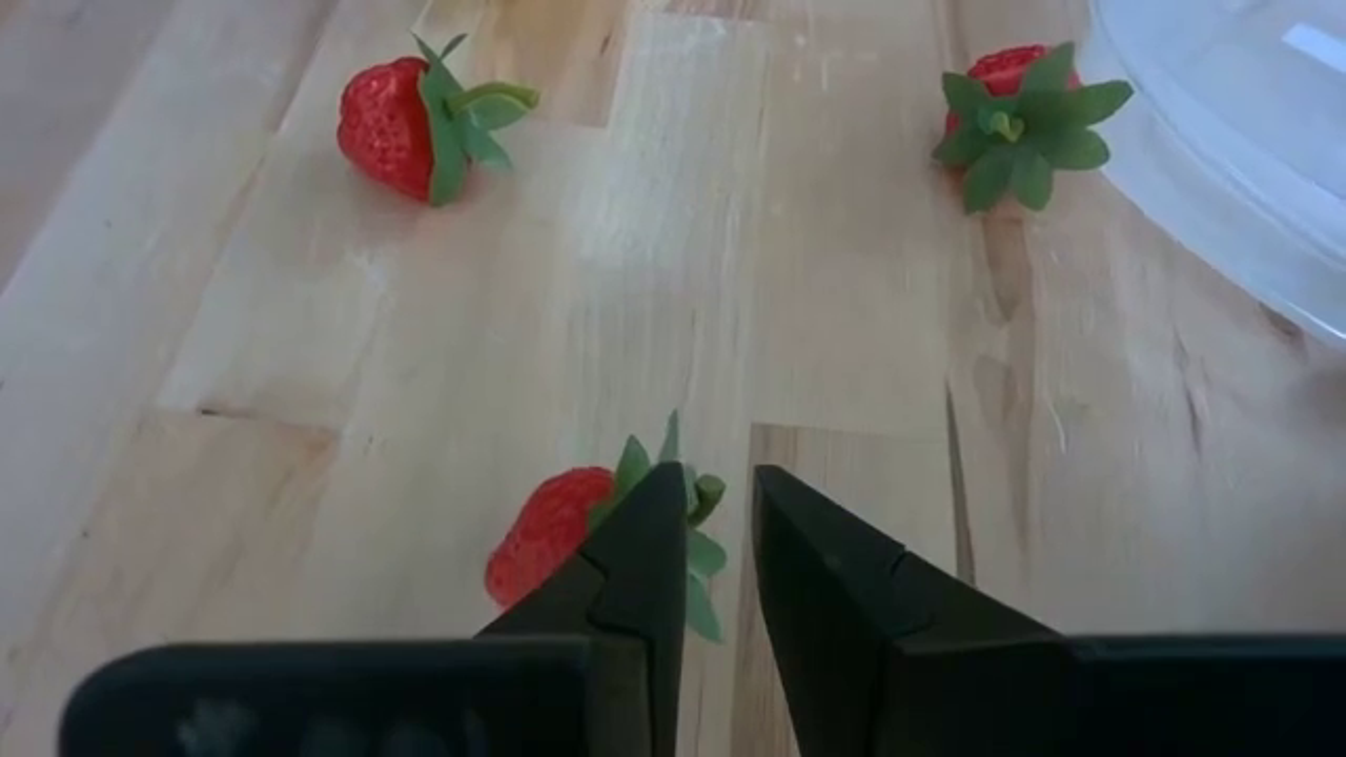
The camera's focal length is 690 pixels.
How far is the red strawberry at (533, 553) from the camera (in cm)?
12.7
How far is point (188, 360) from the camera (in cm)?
15.2
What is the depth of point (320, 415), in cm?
14.7
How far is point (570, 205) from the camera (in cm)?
17.2
